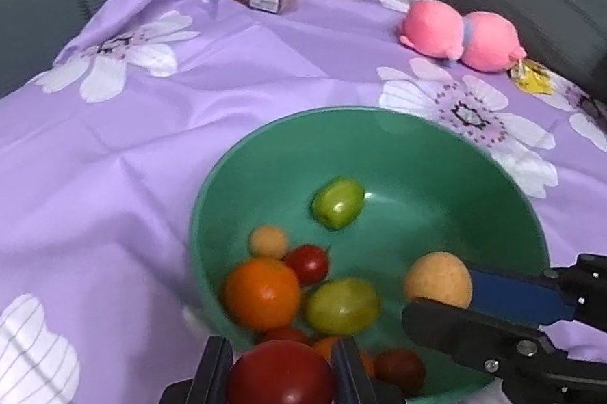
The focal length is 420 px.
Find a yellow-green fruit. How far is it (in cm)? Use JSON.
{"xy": [343, 306], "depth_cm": 24.1}
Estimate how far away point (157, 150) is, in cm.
33.1
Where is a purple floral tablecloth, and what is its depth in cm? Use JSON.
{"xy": [27, 195], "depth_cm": 31.5}
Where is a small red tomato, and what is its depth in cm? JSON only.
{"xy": [308, 264], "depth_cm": 26.7}
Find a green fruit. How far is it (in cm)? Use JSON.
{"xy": [339, 202], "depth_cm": 29.4}
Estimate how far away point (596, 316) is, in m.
0.132
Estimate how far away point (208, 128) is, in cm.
35.2
